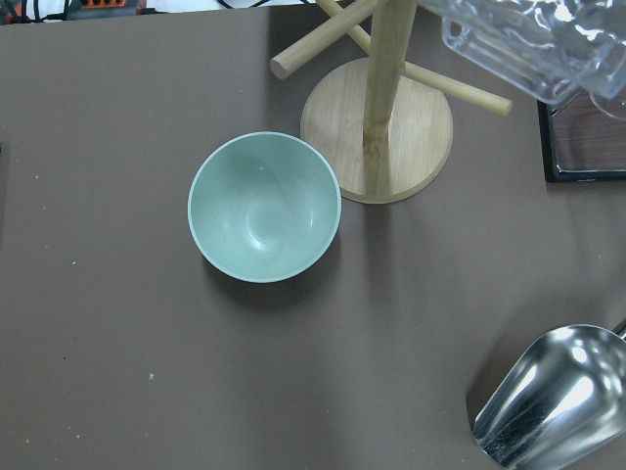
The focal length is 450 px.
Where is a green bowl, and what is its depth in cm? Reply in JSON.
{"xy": [264, 205], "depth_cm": 44.8}
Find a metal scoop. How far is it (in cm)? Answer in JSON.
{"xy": [558, 406], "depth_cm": 39.0}
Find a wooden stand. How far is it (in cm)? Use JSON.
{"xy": [379, 124], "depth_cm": 41.4}
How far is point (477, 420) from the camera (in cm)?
39.7
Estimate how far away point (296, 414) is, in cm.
42.1
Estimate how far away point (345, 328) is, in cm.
43.2
